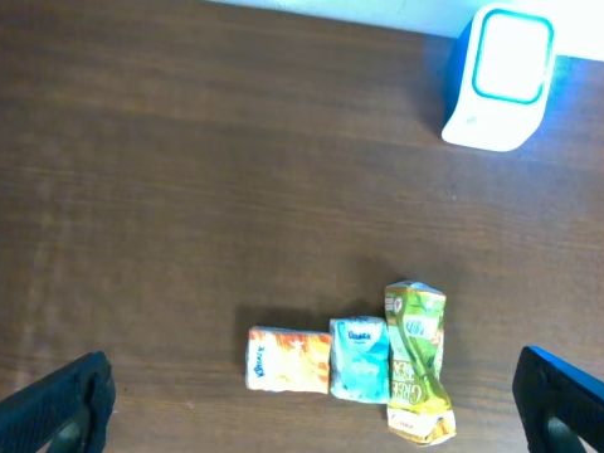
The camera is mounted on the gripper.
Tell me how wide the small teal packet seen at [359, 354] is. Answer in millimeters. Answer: ~51 millimetres.
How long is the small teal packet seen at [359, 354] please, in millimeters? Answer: ~74 millimetres.
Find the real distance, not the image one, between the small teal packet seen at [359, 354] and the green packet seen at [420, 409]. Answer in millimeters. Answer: ~69 millimetres.
